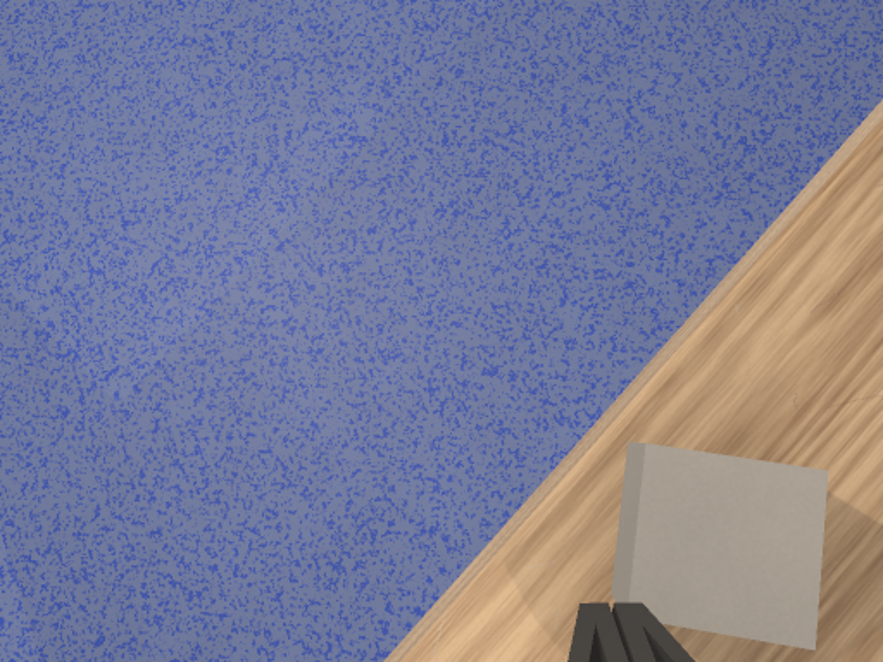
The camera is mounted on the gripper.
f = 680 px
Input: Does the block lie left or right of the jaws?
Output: I'd say right.
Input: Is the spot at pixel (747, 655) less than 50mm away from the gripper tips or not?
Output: yes
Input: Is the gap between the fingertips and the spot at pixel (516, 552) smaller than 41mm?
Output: yes
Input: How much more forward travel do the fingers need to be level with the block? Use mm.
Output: That'd be 9mm.
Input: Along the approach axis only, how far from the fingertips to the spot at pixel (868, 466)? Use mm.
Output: The spot at pixel (868, 466) is 26mm ahead.
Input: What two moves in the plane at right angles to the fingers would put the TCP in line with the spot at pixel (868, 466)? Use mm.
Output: Translate 51mm to the right and 6mm up.
